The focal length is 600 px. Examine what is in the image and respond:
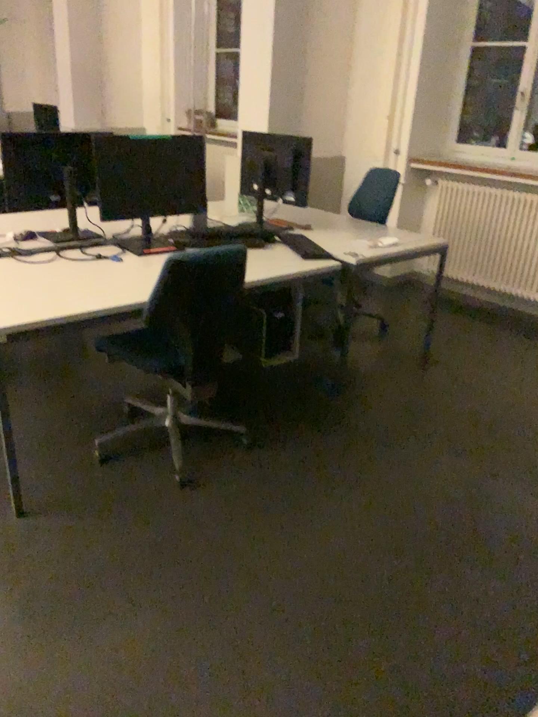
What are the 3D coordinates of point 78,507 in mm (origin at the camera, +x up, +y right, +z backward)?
(-583, -706, -2219)

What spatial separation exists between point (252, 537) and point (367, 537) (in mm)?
415

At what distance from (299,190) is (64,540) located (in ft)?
7.29

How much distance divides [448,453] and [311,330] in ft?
3.65

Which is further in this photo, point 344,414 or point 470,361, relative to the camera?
point 470,361

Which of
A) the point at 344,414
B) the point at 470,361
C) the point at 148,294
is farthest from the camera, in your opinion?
the point at 470,361

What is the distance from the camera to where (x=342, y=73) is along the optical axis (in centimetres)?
465

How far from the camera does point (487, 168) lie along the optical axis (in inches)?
176

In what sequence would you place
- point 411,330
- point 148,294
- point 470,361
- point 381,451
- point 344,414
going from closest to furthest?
1. point 148,294
2. point 381,451
3. point 344,414
4. point 470,361
5. point 411,330

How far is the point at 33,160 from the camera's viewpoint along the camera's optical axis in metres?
2.77

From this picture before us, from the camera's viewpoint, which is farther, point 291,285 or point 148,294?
point 291,285

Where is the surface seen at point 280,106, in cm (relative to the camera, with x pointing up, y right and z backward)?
(180, 9, -439)

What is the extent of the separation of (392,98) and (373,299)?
5.11 feet

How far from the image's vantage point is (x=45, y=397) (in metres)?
2.96

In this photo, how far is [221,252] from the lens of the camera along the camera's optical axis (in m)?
2.20

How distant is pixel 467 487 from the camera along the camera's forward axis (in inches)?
97.0

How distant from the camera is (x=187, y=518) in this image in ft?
7.21

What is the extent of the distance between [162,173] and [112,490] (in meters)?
1.43

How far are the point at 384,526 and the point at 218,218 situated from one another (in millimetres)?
2092

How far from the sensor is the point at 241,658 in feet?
5.45

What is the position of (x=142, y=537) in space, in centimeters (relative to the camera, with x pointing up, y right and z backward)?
(-66, -44, -209)

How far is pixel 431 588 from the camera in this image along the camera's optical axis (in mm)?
1943

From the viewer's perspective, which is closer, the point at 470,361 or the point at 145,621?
the point at 145,621
